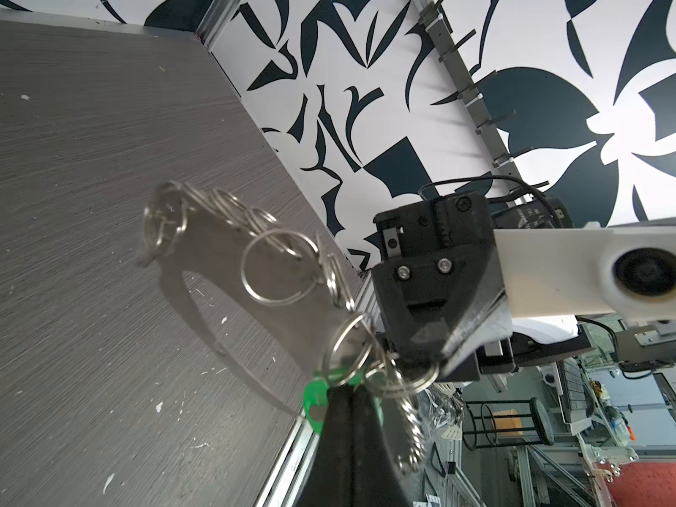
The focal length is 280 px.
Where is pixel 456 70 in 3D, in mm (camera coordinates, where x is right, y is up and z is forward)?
(234, 336, 536)

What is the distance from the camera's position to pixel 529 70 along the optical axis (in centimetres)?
51.6

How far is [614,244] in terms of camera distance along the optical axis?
0.119m

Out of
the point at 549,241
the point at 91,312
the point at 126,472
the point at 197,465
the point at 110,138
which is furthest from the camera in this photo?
the point at 110,138

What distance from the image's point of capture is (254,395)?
0.479 m

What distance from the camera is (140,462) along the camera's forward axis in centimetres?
35.1

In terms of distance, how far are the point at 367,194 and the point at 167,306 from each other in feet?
1.709

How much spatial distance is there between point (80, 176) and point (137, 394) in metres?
0.286

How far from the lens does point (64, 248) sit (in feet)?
1.199

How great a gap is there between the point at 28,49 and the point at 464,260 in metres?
0.634

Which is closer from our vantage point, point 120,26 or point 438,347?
point 438,347

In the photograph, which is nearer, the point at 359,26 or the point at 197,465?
the point at 197,465

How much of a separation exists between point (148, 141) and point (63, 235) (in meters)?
0.205

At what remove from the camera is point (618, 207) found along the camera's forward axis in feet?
1.835

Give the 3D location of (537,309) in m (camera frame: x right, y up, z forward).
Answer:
(0.108, -0.028, 0.151)

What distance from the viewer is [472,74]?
551mm

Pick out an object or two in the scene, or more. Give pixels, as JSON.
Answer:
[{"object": "green tag", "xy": [313, 397]}]

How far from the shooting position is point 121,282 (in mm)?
395
